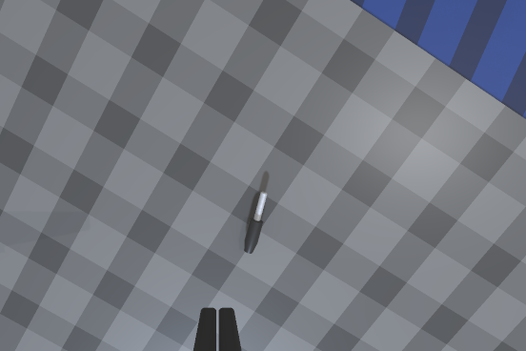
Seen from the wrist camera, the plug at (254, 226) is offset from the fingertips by 0.022 m to the right.
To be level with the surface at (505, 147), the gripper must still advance 0.107 m.
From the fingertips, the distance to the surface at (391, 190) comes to 0.151 m.
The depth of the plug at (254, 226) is 0.214 m.
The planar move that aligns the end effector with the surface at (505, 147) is 0.164 m to the right and 0.039 m up.
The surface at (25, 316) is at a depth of 0.245 m.
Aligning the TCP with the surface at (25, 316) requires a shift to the left.
